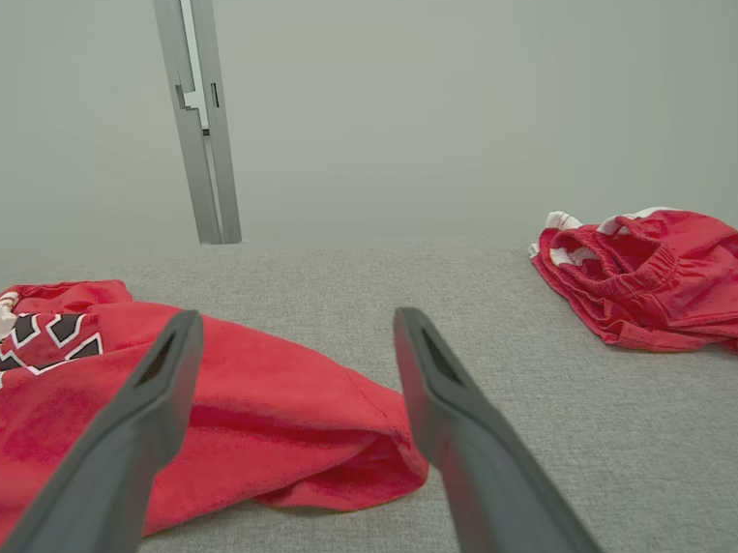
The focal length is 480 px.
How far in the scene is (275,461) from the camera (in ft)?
0.71

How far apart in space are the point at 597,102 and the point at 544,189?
141mm

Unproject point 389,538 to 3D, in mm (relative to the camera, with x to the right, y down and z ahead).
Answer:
(9, 118, 216)

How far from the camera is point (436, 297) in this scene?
1.291 feet

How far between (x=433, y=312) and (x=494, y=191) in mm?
499

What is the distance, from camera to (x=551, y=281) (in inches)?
16.46

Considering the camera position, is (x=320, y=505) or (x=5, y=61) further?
(x=5, y=61)

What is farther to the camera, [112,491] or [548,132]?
[548,132]

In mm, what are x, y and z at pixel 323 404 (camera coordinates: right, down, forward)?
(-21, 59, 219)

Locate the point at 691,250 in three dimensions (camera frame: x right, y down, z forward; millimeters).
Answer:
(229, -18, 386)

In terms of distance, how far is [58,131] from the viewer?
2.294 ft

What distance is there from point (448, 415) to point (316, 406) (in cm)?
14.5

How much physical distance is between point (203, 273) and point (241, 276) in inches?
1.51

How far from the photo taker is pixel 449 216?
0.83m

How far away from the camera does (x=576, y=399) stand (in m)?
0.30

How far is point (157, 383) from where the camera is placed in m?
0.08

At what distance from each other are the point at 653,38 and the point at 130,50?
2.453 feet

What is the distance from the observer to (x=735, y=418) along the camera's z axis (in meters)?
0.29

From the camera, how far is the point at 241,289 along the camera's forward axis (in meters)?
0.40

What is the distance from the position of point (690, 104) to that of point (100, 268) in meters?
0.84

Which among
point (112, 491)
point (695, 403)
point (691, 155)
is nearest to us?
point (112, 491)

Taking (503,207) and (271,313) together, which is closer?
(271,313)

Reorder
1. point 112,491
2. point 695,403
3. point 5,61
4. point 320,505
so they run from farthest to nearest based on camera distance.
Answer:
point 5,61
point 695,403
point 320,505
point 112,491
